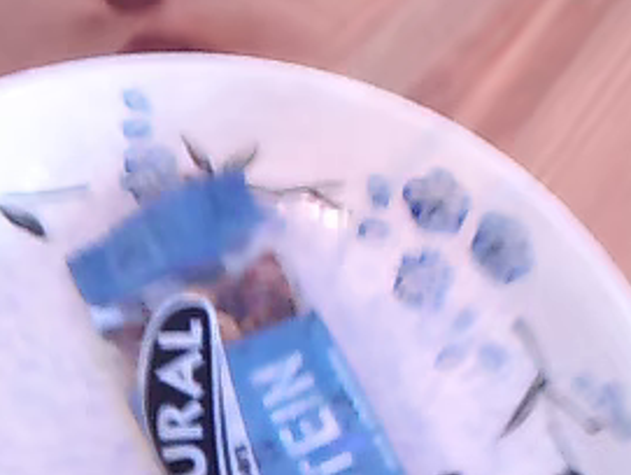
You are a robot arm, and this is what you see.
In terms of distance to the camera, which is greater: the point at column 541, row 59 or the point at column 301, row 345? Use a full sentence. Depth comparison of the point at column 541, row 59 and the point at column 301, row 345: the farther is the point at column 541, row 59.
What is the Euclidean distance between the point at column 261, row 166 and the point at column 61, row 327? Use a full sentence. As the crow flies, the point at column 261, row 166 to the point at column 61, row 327 is 5.4 centimeters.
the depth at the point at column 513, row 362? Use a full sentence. The camera is separated from the point at column 513, row 362 by 22.4 centimeters.
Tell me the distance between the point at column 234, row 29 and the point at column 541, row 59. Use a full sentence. The distance of the point at column 234, row 29 from the point at column 541, row 59 is about 8.0 centimeters.
